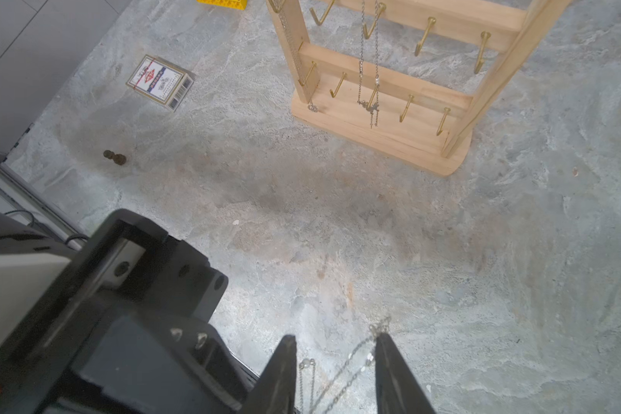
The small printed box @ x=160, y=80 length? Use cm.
9.4 centimetres
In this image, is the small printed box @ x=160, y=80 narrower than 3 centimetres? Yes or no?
no
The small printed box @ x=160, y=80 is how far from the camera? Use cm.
42.1 centimetres
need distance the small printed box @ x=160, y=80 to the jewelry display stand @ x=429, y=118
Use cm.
42.6 centimetres
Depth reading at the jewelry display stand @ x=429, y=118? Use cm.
35.7 centimetres
